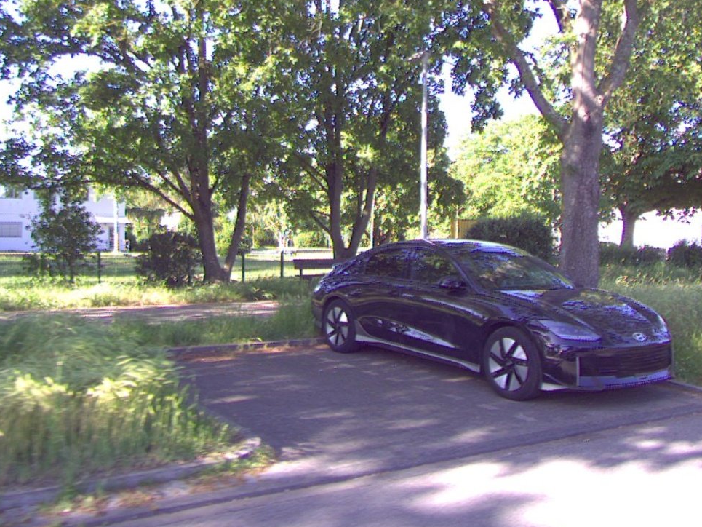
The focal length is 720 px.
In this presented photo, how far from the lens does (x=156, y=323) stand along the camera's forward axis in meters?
9.29

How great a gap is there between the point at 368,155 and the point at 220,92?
3.93 m

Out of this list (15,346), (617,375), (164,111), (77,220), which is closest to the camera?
(15,346)

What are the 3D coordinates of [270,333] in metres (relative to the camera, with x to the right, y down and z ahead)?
(-1.12, 0.92, 9.87)

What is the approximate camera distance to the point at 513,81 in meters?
11.2

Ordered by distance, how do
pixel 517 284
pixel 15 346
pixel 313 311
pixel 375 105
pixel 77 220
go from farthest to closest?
1. pixel 375 105
2. pixel 77 220
3. pixel 313 311
4. pixel 517 284
5. pixel 15 346

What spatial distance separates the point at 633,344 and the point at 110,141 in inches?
566

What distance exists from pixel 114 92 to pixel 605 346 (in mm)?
10888

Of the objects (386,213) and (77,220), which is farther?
(386,213)

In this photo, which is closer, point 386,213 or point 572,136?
point 572,136

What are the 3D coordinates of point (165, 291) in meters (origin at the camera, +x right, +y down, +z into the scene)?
(-3.84, 0.56, 14.49)

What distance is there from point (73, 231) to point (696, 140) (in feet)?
69.3

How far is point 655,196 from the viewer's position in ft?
98.3

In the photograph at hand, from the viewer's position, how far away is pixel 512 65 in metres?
11.4

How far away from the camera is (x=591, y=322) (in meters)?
7.02

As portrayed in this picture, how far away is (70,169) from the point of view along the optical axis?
16226 millimetres

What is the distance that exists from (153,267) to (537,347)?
1183 centimetres

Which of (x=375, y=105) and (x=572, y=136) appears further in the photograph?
(x=375, y=105)

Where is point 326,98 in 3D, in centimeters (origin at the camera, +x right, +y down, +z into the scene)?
(-72, -442, 1984)

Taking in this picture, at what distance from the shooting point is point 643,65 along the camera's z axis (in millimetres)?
16061

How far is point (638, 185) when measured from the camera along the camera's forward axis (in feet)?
94.2

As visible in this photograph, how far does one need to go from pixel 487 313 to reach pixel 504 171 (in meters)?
71.5

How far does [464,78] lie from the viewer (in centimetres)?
1882
